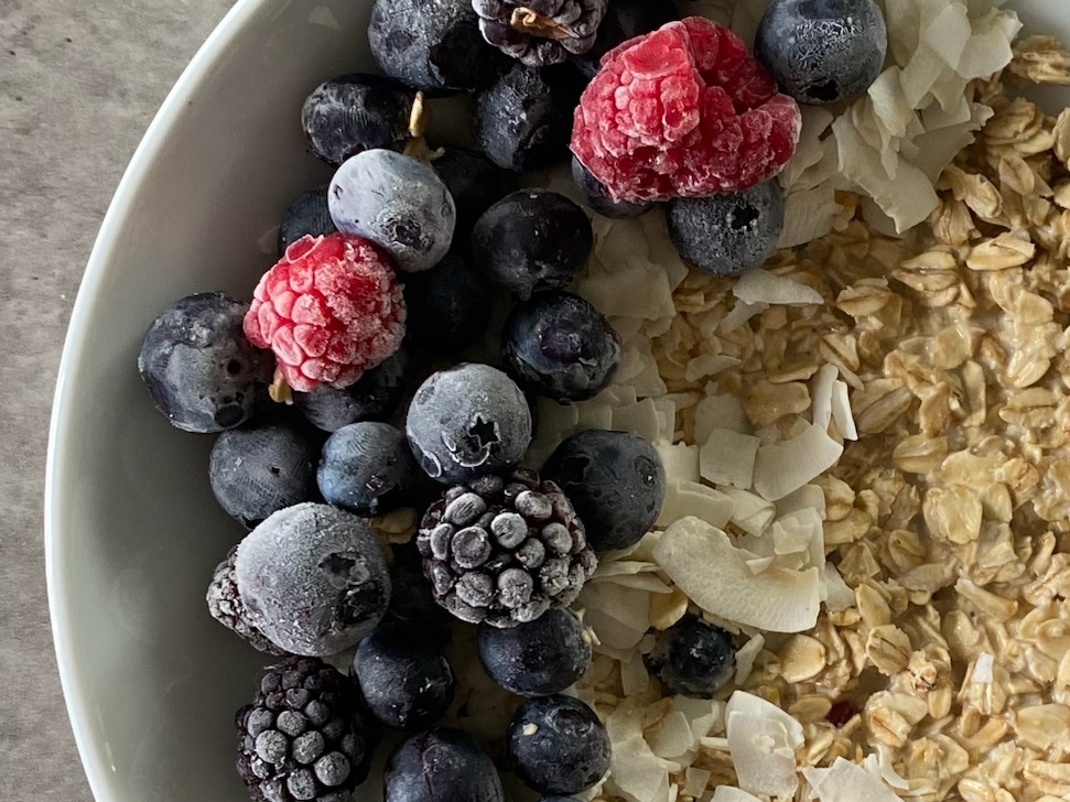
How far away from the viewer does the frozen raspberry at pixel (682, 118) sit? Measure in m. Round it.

About 0.25 meters from the camera.

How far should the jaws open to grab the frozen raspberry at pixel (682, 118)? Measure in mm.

Approximately 21 millimeters.

